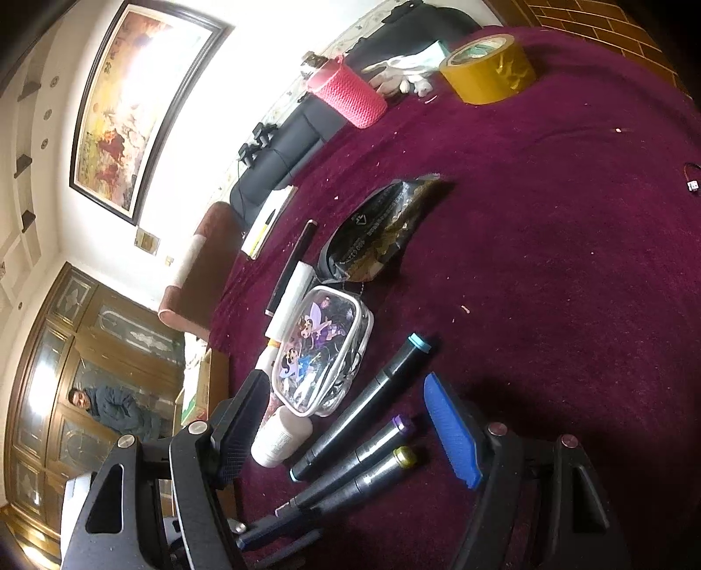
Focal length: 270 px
The real width of the black pouch is roughly 5.0 centimeters.
The black pouch appears at a camera distance of 20.7 centimeters.
